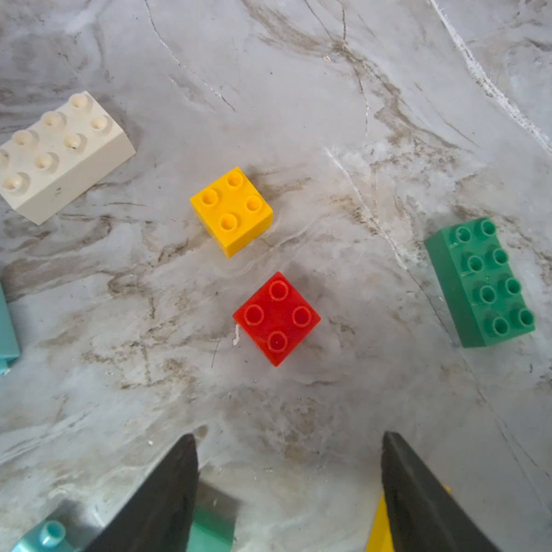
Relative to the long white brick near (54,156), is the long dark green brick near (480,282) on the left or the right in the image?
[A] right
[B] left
[A]
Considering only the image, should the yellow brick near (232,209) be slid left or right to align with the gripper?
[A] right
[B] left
[A]
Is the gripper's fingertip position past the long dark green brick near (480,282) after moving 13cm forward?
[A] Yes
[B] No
[A]
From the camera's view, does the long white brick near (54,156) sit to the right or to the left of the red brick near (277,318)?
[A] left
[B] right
[A]
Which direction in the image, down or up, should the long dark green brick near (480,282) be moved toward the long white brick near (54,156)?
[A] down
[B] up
[B]
